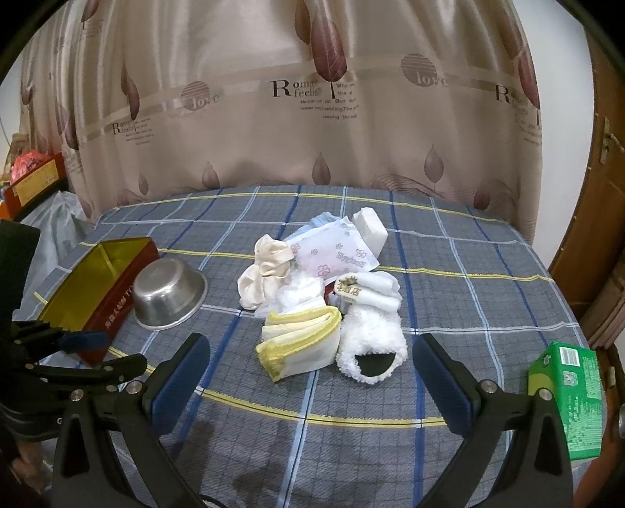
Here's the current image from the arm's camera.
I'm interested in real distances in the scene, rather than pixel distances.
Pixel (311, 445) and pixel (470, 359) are 19 cm apart.
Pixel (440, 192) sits 51 cm from the camera.
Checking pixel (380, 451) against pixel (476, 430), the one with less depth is pixel (476, 430).
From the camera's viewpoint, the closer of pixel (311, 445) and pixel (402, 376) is pixel (311, 445).
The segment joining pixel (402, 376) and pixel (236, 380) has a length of 16 cm.
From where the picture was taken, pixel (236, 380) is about 21 cm away.
